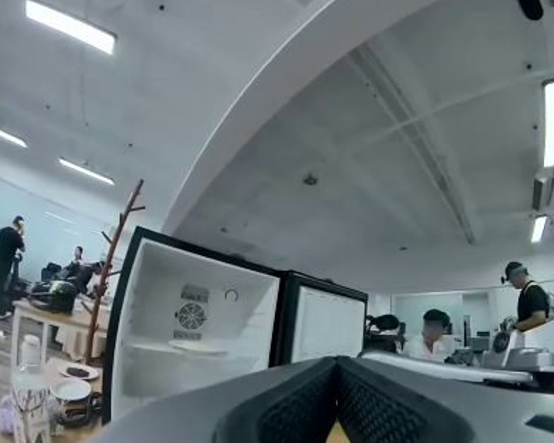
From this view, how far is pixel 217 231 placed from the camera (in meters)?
5.408

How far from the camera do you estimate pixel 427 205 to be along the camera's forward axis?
3.278 metres

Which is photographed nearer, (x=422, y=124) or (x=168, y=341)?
(x=168, y=341)

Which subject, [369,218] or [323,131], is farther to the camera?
[369,218]

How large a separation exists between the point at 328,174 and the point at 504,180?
284.6 cm

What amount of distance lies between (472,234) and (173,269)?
5.519m

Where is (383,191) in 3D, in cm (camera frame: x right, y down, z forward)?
(175.0, -54.8, 330.7)

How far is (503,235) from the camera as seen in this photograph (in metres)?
3.236

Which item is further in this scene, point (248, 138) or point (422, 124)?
point (422, 124)

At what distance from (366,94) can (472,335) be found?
5.775 metres

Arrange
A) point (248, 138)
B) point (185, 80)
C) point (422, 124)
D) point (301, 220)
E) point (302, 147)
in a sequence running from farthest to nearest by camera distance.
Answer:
point (301, 220), point (302, 147), point (185, 80), point (422, 124), point (248, 138)

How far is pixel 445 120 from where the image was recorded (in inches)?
75.60

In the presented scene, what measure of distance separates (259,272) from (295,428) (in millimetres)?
534

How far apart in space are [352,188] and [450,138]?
1703 mm

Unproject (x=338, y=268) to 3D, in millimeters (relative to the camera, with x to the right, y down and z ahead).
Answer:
(1630, 1261, 5524)

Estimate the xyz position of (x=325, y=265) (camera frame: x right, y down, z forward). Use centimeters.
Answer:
(131.5, 121.3, 573.0)

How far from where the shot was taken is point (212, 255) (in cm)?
54.1

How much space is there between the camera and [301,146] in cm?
297.1

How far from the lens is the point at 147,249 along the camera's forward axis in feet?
1.596

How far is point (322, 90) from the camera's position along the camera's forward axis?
2.199m

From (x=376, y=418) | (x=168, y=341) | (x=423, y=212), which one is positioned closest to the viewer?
(x=376, y=418)

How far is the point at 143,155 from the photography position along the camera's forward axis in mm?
3672

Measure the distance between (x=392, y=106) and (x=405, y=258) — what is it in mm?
3999
